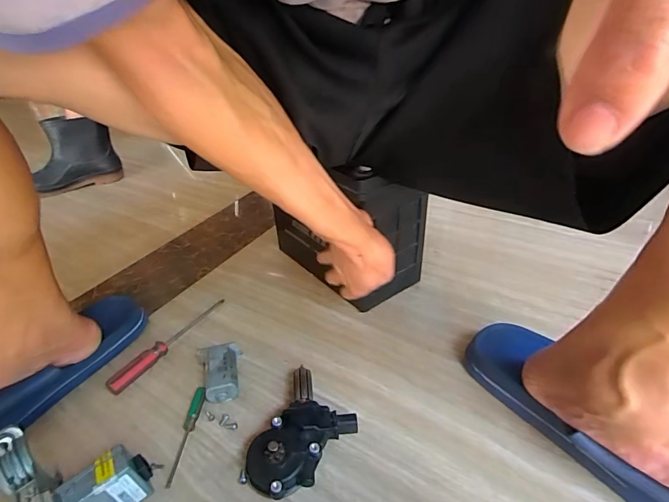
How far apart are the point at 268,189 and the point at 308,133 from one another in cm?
6.7

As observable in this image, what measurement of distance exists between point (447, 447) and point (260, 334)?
0.902 feet

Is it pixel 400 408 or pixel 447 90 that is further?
pixel 400 408

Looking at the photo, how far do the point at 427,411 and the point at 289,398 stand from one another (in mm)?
153

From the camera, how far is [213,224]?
81.1cm

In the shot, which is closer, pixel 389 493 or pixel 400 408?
pixel 389 493

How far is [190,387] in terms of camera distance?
0.476 meters

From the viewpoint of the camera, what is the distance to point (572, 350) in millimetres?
378

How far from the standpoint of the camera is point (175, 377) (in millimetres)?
492

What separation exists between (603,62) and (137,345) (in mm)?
578

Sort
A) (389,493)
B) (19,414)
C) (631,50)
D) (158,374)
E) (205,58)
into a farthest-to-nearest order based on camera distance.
(158,374), (19,414), (389,493), (205,58), (631,50)

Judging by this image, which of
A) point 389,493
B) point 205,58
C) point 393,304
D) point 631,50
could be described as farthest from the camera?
point 393,304

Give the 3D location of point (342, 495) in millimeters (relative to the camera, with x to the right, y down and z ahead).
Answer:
(7, 229, 367)

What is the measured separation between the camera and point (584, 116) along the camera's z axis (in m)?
0.110

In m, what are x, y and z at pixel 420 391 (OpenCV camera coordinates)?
(0.096, 0.162, 0.462)

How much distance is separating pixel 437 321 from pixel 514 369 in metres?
0.143

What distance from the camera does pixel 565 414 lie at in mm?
378

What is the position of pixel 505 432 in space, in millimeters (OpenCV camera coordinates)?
(173, 187, 420)

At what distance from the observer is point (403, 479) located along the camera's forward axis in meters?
0.379

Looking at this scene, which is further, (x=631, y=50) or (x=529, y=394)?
(x=529, y=394)

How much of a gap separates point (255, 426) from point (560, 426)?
0.993 feet

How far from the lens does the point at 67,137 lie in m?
0.952

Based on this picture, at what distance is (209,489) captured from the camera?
37.1 centimetres
